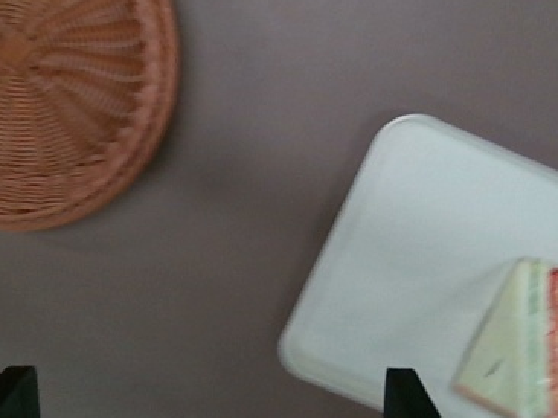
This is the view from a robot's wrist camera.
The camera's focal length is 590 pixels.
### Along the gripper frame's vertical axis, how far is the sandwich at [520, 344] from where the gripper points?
143 millimeters down

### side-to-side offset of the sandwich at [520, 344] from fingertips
243 millimeters right

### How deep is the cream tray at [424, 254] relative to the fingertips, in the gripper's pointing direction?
360 millimeters

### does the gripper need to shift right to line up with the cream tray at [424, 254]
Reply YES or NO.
YES

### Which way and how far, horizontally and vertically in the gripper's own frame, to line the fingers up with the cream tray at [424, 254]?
162 millimeters right, 69 millimeters down

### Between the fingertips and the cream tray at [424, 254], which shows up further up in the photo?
the cream tray at [424, 254]

